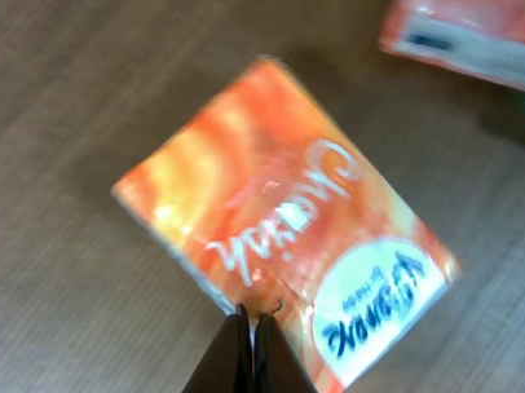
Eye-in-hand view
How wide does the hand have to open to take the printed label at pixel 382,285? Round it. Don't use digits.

two centimetres

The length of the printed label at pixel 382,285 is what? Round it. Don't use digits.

three centimetres

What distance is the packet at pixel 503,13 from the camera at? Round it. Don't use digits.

eleven centimetres

